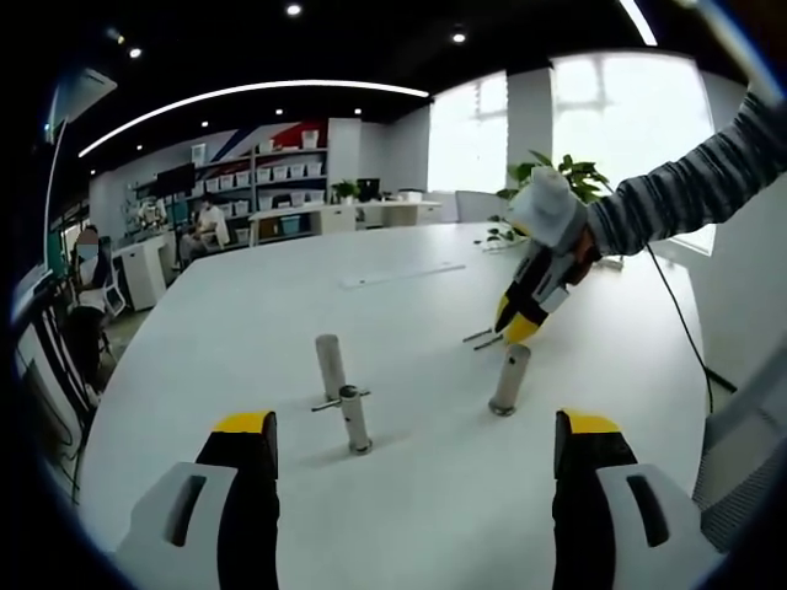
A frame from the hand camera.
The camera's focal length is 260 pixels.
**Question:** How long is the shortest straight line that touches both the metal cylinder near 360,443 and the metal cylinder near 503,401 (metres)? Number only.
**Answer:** 0.106

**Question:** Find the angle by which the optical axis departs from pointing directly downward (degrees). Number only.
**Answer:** 67

